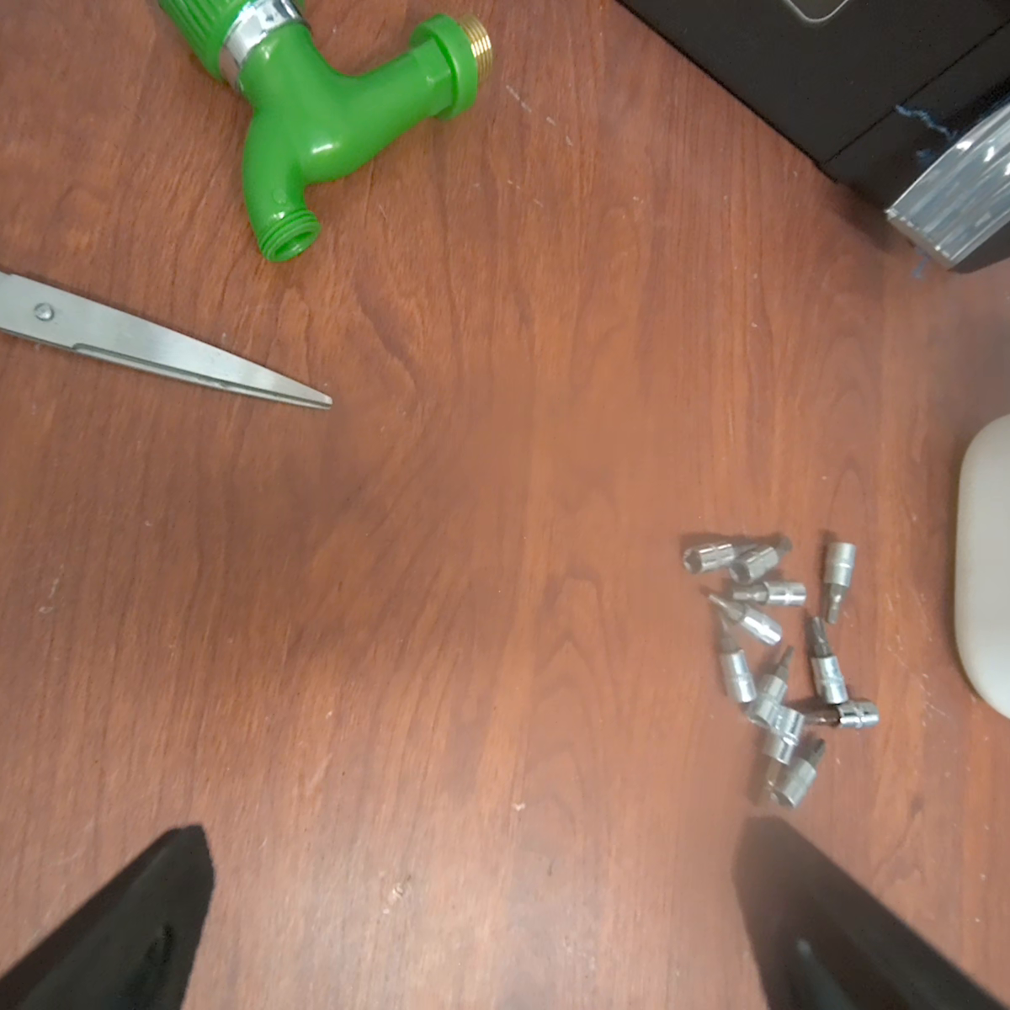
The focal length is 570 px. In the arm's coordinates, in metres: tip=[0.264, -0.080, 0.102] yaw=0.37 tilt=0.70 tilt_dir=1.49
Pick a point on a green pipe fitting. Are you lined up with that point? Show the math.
Green pipe fitting: at (326, 120)
Where the gripper would land, going straight down: (380, 733)
Offset right in the image ≈ -0.025 m
Offset up in the image ≈ 0.175 m
Image right, in the arm's axes = (cos(yaw), sin(yaw)) = (cos(0.37), sin(0.37)) = (0.932, 0.362)
Image up, in the arm's axes = (-sin(yaw), cos(yaw)) = (-0.362, 0.932)
Move = offset right * image right + offset up * image up = -0.025 * (0.932, 0.362) + 0.175 * (-0.362, 0.932) = (-0.087, 0.154) m
New position = tip + move = (0.264, -0.080) + (-0.087, 0.154) = (0.177, 0.074) m
Distance to move = sqrt((-0.087)^2 + 0.154^2) = 0.177 m
Lined up (within 0.02 m)? 0.177 >= 0.02, so no
